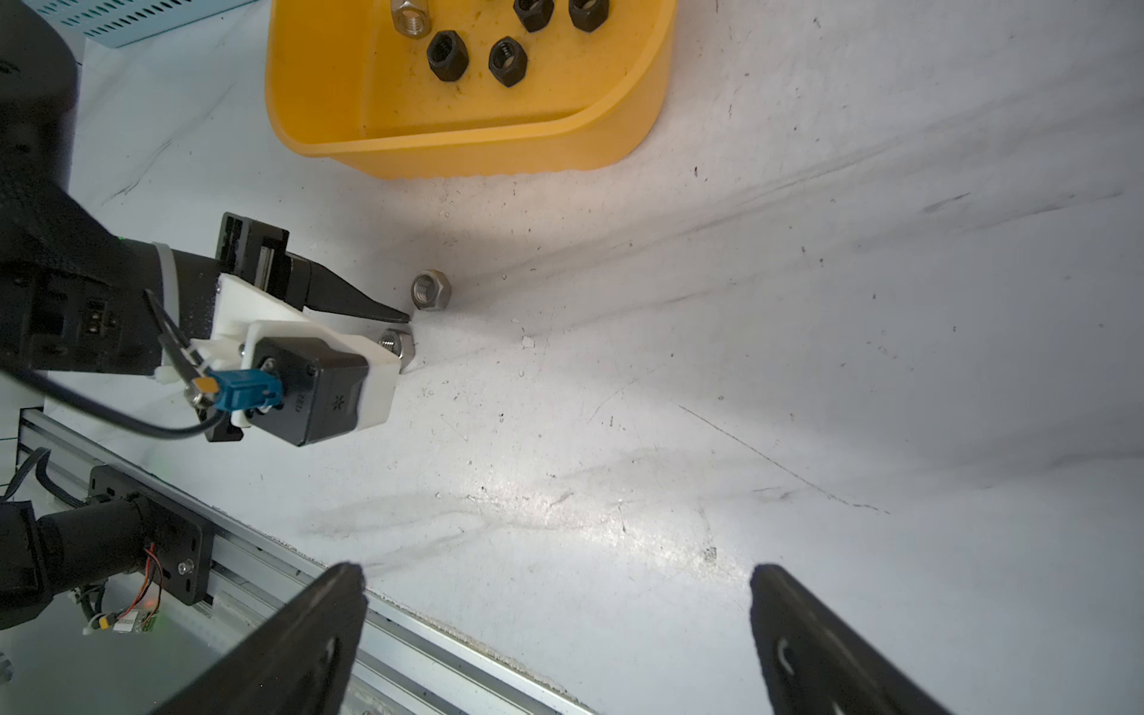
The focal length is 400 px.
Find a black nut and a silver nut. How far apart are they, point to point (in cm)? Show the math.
Black nut: at (506, 55), depth ~ 25.1 cm
Silver nut: at (431, 289), depth ~ 27.0 cm
Gap across the image ~ 14.4 cm
Depth gap = 27.0 - 25.1 = 1.9 cm
Distance = sqrt(gap across the image**2 + depth gap**2) = sqrt(14.4**2 + 1.9**2) = 14.5 cm
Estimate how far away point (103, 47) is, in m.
0.463
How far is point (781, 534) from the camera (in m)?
0.194
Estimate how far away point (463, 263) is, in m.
0.267
